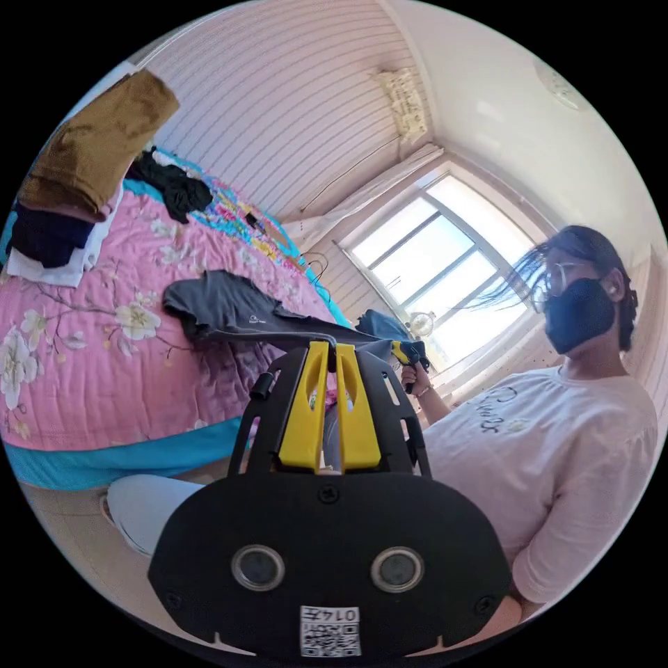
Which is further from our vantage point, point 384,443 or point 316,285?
point 316,285

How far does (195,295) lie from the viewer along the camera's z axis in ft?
1.469

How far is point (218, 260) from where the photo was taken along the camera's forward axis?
62.9 centimetres

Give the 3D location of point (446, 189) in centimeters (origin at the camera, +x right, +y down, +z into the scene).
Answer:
(149.6, -206.9, 195.5)

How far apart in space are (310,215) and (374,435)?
105.11 inches

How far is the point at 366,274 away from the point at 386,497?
236.5 centimetres

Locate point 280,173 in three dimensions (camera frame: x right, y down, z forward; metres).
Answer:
(-0.588, -1.709, 1.521)

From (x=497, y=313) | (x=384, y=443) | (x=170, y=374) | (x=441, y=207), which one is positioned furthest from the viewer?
(x=441, y=207)

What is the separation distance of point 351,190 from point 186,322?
2.618m

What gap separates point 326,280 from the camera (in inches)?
92.13

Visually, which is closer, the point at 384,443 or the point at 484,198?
the point at 384,443

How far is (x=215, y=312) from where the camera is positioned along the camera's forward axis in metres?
0.481

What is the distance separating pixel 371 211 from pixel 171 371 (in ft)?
8.403

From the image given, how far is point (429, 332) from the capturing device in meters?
1.817

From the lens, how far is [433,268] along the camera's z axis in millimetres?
1984

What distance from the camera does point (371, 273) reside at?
2.279m

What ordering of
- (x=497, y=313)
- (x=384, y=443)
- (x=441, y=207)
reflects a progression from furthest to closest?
(x=441, y=207) > (x=497, y=313) > (x=384, y=443)

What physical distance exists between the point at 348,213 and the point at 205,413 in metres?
2.418

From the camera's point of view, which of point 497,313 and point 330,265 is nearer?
point 497,313

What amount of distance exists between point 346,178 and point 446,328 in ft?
6.949

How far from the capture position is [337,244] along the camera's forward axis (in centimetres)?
229.5

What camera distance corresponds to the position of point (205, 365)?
37.1 cm

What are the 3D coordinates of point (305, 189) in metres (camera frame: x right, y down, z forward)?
(-0.362, -1.723, 1.832)
